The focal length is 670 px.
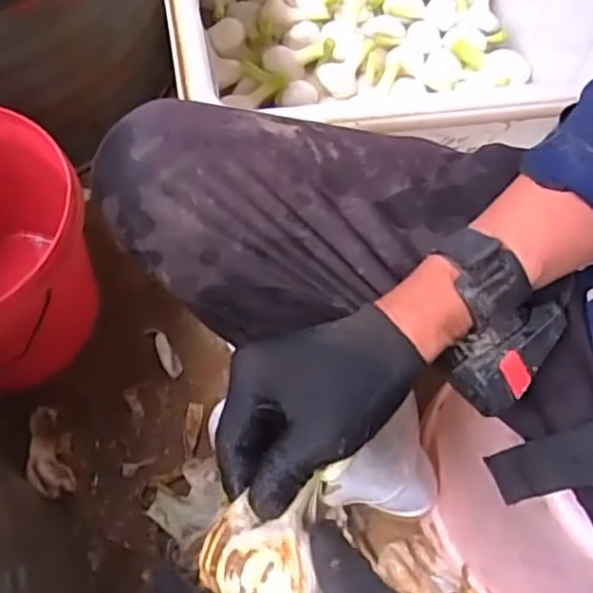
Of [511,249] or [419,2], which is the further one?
[419,2]

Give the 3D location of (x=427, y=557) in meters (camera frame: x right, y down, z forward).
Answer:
(0.133, 0.262, 0.730)

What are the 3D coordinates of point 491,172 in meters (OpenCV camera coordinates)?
(0.132, -0.087, 0.453)

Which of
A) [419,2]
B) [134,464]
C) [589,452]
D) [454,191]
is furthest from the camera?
[419,2]

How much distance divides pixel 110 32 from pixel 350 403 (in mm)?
661

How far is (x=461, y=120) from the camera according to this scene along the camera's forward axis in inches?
20.97

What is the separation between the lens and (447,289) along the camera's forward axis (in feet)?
1.133

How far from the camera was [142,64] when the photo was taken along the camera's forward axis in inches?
36.06

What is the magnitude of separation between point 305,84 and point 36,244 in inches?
16.42

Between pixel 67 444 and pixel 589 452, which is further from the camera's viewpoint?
pixel 67 444

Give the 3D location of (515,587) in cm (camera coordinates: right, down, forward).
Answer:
(20.6, 27.0, 68.0)

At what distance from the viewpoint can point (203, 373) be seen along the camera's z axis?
0.799 m

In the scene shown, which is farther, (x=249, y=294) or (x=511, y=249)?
(x=249, y=294)

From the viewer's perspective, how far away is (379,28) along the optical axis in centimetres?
93.5

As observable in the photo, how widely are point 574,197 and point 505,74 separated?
0.597 metres

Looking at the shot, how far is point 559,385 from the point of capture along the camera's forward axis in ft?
1.357

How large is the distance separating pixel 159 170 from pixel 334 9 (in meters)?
0.639

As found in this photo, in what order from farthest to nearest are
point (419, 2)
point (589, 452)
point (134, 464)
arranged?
point (419, 2)
point (134, 464)
point (589, 452)

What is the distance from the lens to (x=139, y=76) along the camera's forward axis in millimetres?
920

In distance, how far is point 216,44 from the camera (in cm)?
89.9

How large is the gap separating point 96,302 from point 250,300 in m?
0.451

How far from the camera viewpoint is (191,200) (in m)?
0.410

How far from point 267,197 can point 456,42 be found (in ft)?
2.075
